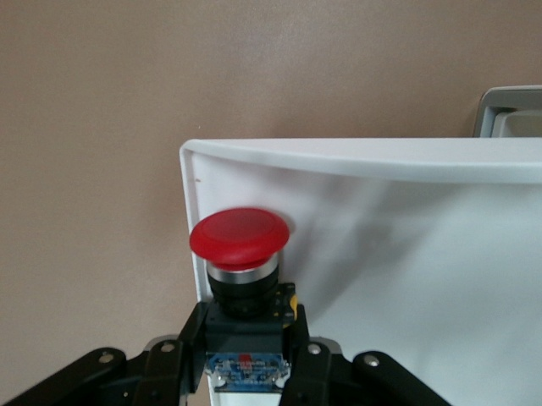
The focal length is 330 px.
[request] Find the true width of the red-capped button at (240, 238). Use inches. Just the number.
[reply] 1.5
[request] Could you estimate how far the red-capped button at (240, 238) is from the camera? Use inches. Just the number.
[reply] 5.0
